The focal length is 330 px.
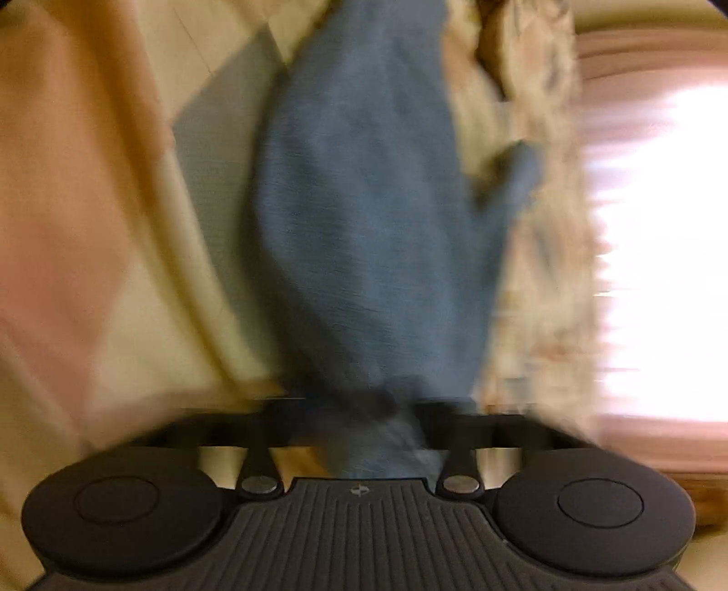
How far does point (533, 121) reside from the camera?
501 mm

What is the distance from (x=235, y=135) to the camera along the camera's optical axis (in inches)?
4.77

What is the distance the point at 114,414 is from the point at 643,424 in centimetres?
221.6

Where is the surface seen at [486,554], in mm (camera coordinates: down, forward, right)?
(38, 40, 20)

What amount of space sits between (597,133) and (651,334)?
1.084 metres

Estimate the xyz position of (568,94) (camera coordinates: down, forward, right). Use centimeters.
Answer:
(-65.1, 72.9, 62.4)

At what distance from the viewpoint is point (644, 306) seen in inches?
51.98

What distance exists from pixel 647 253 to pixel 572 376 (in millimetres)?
1280

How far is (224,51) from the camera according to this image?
0.113 meters

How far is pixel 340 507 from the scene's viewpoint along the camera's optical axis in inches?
2.05

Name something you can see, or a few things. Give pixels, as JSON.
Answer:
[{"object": "sleeve", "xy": [514, 177]}]

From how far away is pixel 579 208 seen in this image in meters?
0.756

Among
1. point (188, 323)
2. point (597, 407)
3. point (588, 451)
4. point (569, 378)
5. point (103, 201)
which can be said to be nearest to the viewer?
point (588, 451)

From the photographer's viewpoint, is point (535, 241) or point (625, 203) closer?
point (535, 241)

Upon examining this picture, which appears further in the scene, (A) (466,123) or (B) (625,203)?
(B) (625,203)

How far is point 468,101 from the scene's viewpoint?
315mm

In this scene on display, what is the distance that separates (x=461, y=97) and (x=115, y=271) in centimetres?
35.6

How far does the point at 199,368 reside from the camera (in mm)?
112
